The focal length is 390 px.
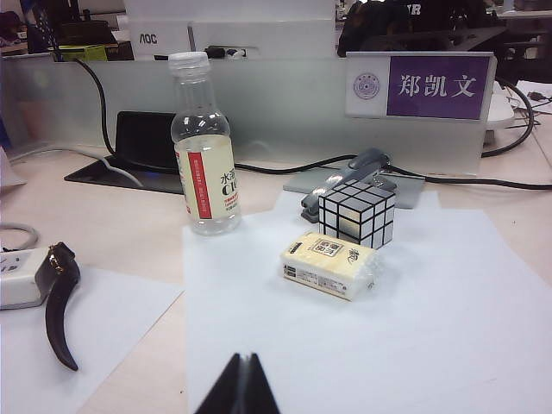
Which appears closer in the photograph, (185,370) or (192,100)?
(185,370)

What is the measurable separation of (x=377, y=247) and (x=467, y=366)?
0.16m

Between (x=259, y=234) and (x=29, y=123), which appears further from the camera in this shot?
(x=29, y=123)

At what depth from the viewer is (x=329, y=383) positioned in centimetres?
28.2

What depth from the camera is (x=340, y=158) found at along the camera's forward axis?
0.62 metres

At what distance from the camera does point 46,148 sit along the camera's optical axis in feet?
2.62

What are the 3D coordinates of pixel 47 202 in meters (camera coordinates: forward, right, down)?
(0.584, -0.346, -0.005)

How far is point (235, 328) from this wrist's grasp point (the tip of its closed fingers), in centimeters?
25.0

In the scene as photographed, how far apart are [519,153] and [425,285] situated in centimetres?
39.6

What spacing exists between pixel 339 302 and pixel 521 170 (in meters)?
0.40

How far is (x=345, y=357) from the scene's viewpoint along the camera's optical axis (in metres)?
0.30

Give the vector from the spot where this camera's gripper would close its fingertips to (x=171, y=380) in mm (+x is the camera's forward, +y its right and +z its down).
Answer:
(197, -73, 93)

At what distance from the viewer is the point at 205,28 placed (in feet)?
2.56

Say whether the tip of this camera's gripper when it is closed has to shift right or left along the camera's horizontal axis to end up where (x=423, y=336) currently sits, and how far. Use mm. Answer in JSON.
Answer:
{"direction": "right", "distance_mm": 122}

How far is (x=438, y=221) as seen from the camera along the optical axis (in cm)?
46.6

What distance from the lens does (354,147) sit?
0.61 metres

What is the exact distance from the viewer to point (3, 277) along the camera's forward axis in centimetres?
36.3

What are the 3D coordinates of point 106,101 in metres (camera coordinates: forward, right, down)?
(0.734, -0.325, -0.194)

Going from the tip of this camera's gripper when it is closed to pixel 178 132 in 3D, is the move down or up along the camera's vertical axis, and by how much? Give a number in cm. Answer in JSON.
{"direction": "up", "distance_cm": 11.6}

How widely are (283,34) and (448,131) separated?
33.8 centimetres

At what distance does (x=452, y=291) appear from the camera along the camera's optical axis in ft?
1.18

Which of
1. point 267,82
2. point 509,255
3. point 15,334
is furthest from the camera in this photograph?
point 267,82

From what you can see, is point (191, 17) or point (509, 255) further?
point (191, 17)

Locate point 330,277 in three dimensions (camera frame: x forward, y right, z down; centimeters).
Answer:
(35.4, 4.5, 6.5)

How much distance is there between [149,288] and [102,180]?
1.049ft

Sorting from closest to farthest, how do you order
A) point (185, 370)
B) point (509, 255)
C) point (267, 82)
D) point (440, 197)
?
point (185, 370), point (509, 255), point (440, 197), point (267, 82)

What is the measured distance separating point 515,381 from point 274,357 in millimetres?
171
